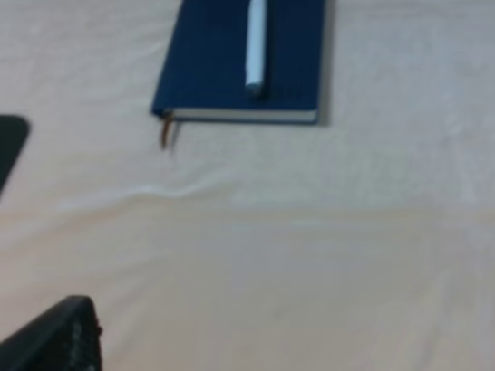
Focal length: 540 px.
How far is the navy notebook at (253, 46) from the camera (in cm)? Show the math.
Physical size ≈ 15.2 cm
Endpoints: (171, 44), (321, 48)
Size in the image = √((321 - 171)² + (48 - 44)²) = 150 px
Distance = focal length × physical size / size in the image = 540 × 15.2 / 150 = 54.7 cm
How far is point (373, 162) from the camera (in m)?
0.488
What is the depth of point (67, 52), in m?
0.576
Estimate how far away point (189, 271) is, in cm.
43.1
